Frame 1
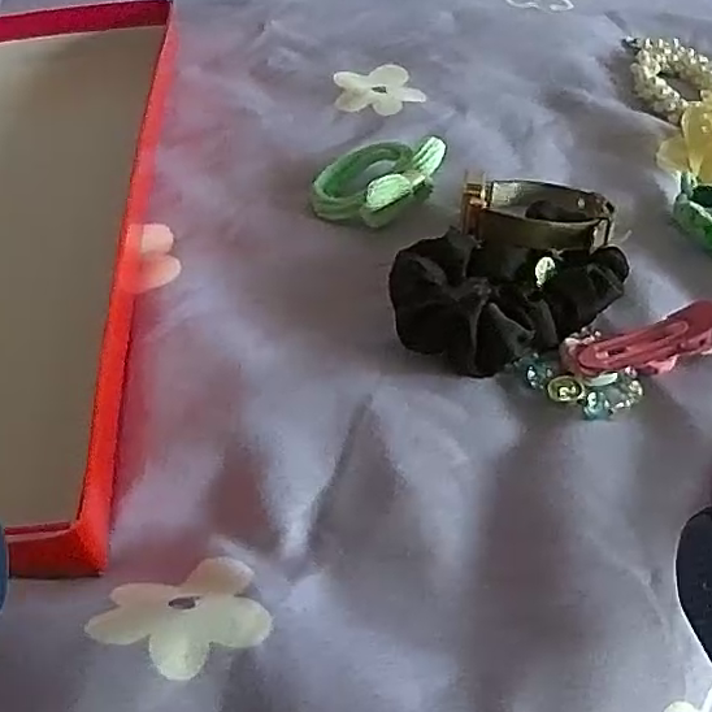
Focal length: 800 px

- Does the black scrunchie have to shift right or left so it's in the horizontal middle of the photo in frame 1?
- left
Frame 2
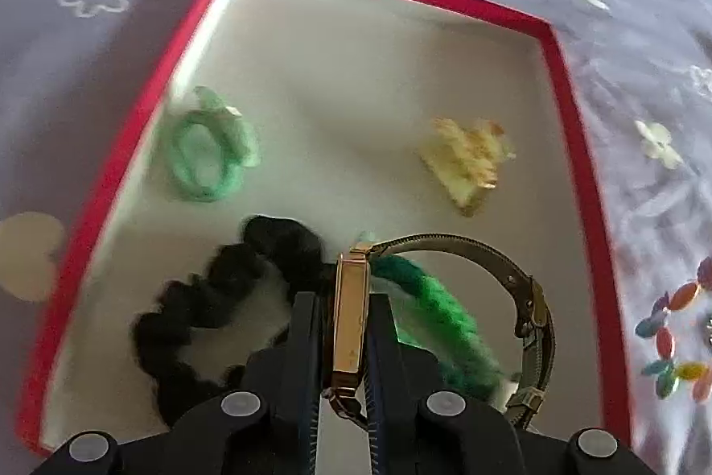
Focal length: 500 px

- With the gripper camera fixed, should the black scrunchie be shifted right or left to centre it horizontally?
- right
